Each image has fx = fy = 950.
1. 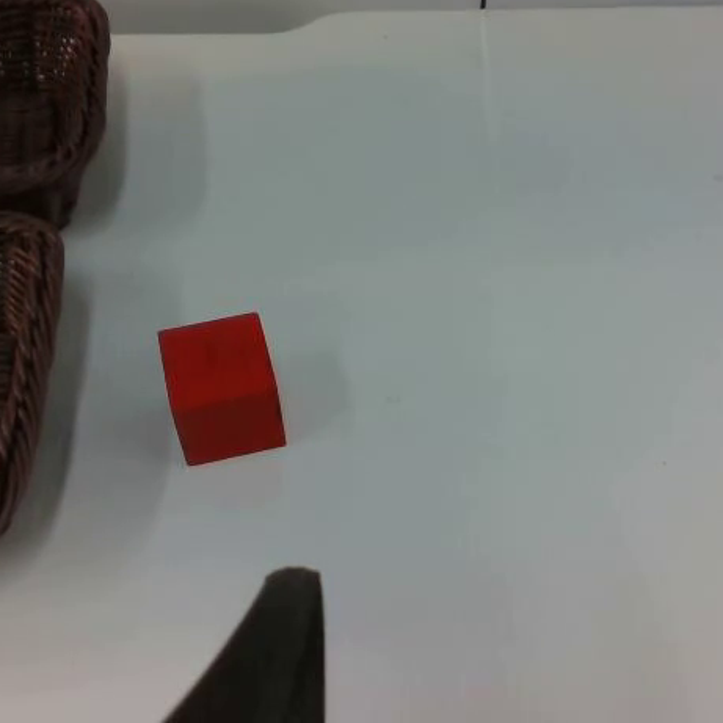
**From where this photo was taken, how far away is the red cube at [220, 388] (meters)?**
Estimated at 0.432 meters.

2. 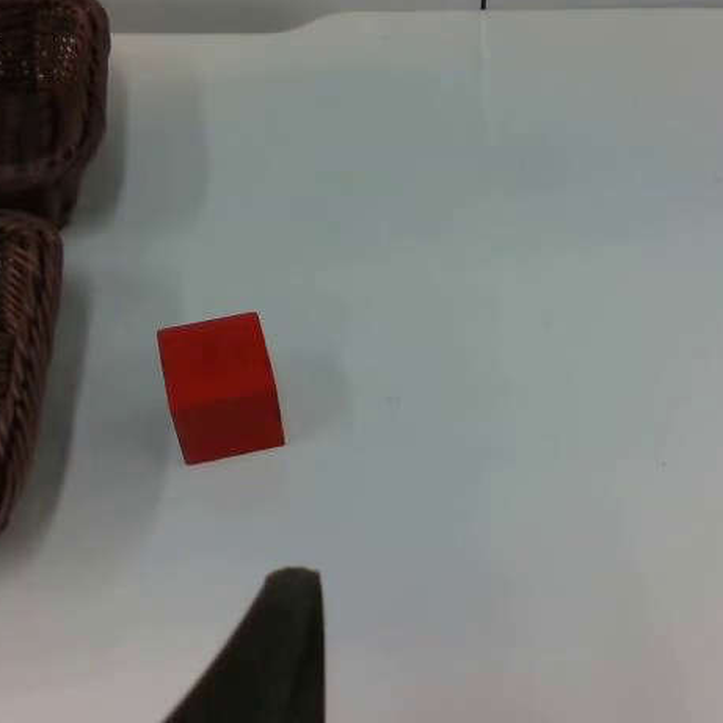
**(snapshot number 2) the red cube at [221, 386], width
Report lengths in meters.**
I'd estimate 0.048 meters.

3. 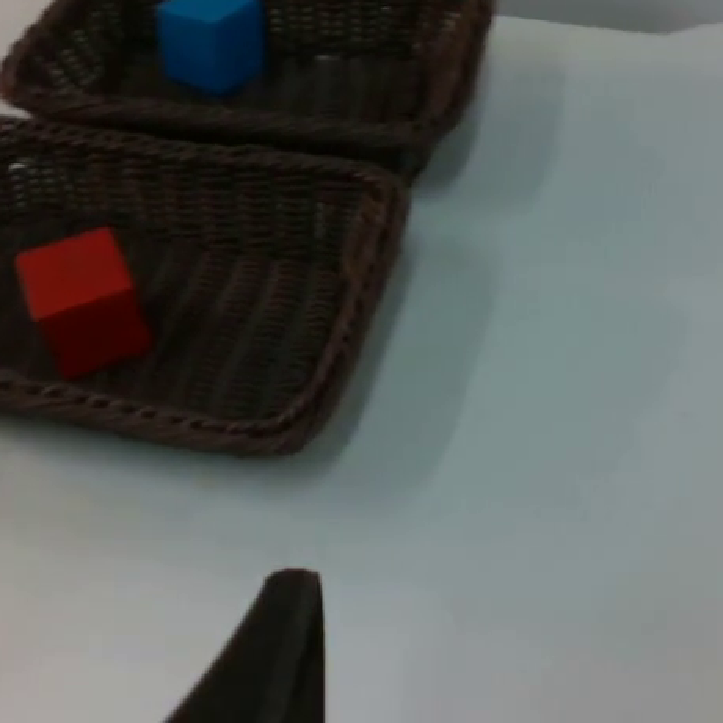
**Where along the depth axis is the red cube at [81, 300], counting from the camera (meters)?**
0.471 meters.

